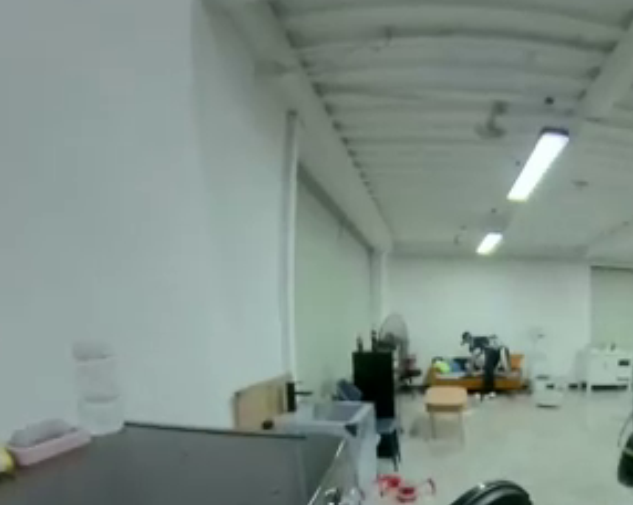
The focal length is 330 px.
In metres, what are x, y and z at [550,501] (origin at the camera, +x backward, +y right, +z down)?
(-1.461, 1.530, 1.661)

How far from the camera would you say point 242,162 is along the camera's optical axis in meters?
1.832

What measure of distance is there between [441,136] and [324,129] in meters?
0.972

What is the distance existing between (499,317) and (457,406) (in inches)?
82.68

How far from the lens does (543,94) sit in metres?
1.981

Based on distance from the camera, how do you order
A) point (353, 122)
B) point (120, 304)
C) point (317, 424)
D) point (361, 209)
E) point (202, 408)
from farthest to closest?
point (361, 209) > point (353, 122) > point (317, 424) > point (202, 408) > point (120, 304)

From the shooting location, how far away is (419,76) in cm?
216.5

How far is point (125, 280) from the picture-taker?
3.520 feet

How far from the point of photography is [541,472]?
192.1cm

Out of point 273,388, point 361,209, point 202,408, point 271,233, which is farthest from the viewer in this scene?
point 361,209

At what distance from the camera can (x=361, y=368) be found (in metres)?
2.960

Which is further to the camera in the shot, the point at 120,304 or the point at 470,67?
the point at 470,67

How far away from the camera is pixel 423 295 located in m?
5.043

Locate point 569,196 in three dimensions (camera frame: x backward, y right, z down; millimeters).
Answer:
(-3254, 2814, -844)

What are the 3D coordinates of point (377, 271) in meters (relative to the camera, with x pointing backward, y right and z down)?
(-5.283, 0.937, 0.275)

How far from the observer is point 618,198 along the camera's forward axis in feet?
9.726

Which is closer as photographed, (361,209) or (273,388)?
(273,388)

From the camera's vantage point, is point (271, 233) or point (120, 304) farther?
point (271, 233)

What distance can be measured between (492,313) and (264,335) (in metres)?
4.027

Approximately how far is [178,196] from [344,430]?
4.096 ft

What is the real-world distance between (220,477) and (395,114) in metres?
2.748

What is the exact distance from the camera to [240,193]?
180.8cm

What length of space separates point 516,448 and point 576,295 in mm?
3009
